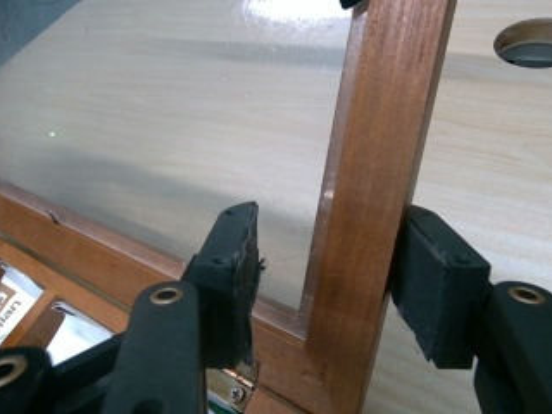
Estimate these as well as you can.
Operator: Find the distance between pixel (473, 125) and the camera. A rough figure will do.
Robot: Around 20 centimeters.
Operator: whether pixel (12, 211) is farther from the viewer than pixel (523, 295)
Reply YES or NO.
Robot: YES.
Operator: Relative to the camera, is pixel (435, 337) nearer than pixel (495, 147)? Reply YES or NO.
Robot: YES.
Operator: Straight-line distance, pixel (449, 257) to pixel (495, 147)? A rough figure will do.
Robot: Around 15 centimeters.
